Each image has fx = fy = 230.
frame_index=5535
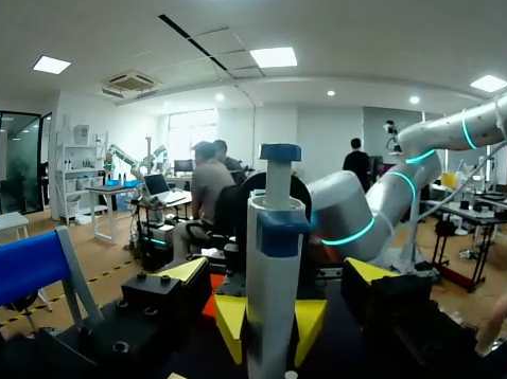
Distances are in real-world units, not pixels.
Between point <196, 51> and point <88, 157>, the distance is 3.19 m.
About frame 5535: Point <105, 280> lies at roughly 1.71 m from the camera.
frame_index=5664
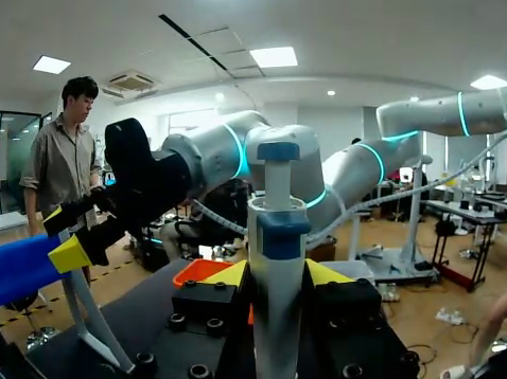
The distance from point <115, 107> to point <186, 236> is 4.36 m.
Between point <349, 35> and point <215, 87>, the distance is 2.63 m.
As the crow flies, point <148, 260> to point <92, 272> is 0.69 m.
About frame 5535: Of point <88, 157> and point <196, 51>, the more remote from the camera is point <88, 157>.
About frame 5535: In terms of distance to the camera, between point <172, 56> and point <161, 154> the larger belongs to point <161, 154>.
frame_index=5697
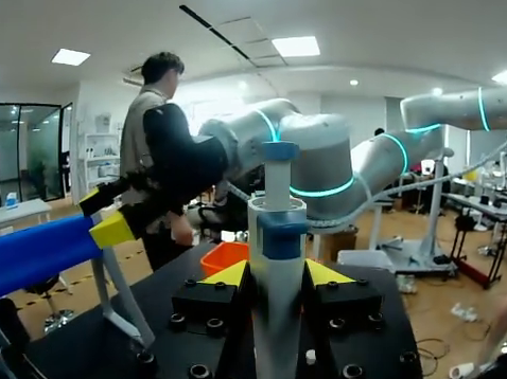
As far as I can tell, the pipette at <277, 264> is 0.09 m from the camera.
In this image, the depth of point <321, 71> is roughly 3.39 m.
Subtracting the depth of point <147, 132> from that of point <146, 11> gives 1.38 m.
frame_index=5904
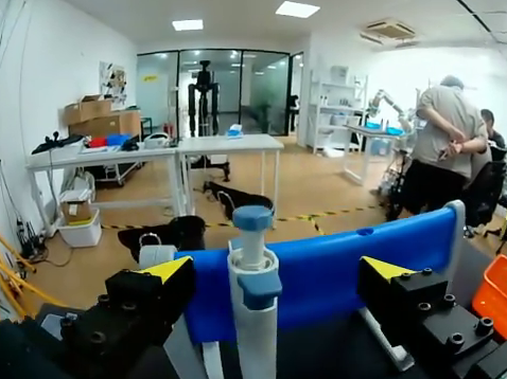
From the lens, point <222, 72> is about 5.05 m away.
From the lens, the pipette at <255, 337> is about 0.11 m away.
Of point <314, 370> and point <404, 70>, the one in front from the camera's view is point <314, 370>.
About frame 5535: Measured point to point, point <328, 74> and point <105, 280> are 4.23 m apart.
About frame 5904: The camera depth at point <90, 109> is 2.25 m.
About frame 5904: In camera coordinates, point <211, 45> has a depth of 4.68 m.
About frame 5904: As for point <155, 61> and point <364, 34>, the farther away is point <155, 61>.
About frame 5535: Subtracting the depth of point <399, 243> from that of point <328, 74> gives 0.58 m.
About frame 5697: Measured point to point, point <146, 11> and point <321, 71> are 2.96 m apart.
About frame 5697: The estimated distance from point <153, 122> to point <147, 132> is 0.02 m.
